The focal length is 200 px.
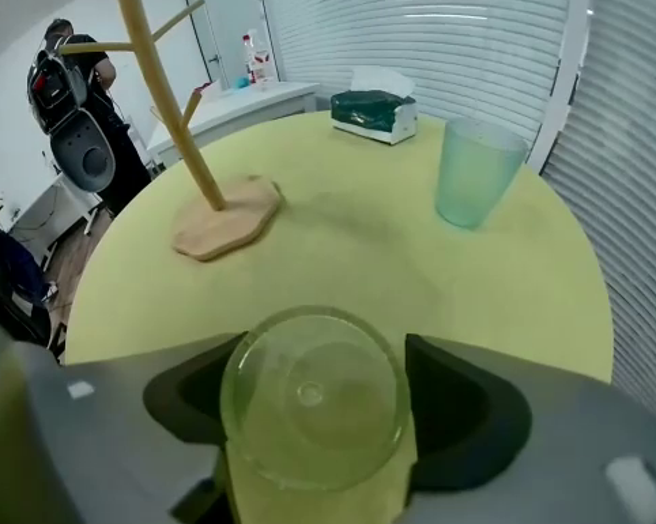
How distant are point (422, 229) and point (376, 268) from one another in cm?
7.1

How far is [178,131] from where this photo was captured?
0.15m

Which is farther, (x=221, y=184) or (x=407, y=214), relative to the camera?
(x=221, y=184)

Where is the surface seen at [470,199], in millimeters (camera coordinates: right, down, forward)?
(130, -54, 158)

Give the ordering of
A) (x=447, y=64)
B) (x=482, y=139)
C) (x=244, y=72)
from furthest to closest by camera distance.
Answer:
(x=244, y=72)
(x=447, y=64)
(x=482, y=139)

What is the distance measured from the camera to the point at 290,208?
0.794 ft

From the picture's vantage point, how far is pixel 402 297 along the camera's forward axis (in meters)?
0.16

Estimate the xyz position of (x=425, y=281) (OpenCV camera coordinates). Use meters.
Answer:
(0.083, 0.018, 0.166)

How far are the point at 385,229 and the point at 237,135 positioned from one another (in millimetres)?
483

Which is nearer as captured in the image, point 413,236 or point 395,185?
point 413,236

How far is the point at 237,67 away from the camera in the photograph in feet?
3.28

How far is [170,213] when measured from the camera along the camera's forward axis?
272 millimetres

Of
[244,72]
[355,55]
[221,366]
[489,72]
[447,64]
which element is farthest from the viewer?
[244,72]

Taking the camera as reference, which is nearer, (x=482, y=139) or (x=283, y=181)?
(x=482, y=139)

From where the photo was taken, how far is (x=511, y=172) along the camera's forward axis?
12.3 centimetres

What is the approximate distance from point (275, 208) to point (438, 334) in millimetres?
212

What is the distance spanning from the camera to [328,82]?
588mm

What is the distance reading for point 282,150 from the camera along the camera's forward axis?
0.35 meters

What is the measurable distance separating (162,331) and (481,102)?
0.65 m

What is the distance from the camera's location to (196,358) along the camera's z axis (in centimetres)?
7.8

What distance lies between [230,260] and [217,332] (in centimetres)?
7.6

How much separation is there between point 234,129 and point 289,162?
38.5cm

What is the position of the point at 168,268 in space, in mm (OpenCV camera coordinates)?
(-184, 12, 205)
